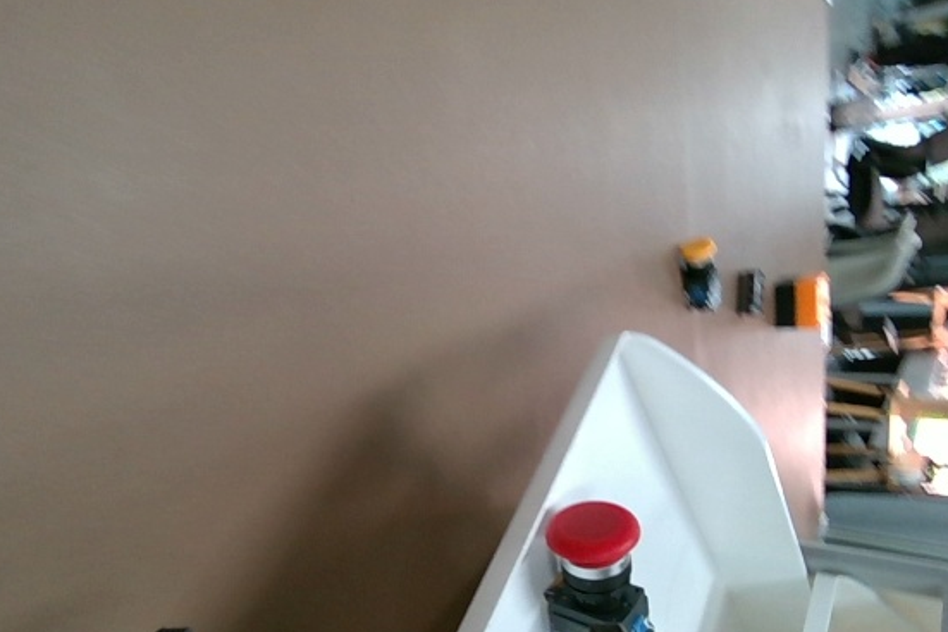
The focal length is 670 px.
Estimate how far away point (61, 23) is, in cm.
26.4
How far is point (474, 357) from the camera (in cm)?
48.3
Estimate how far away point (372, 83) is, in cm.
39.3
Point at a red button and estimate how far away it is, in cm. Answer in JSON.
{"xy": [590, 534], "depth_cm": 29.2}
